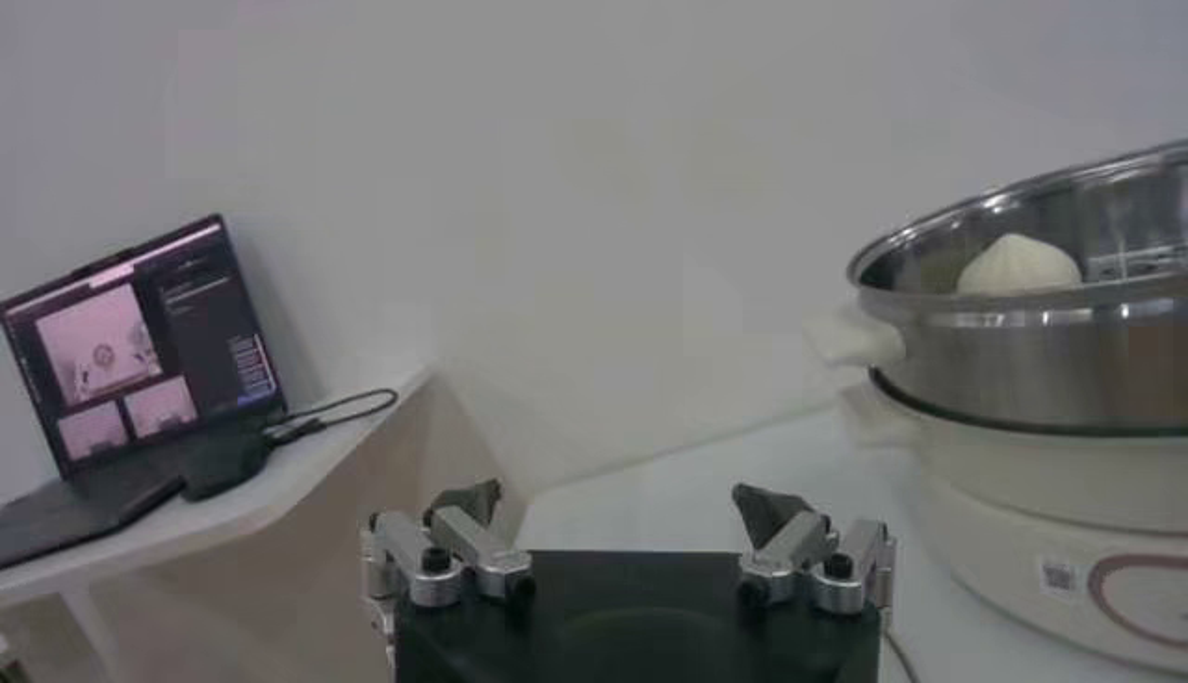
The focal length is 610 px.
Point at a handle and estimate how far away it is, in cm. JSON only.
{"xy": [851, 338], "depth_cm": 37.5}
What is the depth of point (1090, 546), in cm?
30.8
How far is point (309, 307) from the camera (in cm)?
74.7
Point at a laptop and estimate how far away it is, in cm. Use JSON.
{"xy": [134, 335], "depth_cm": 74.8}
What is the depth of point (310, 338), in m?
0.757
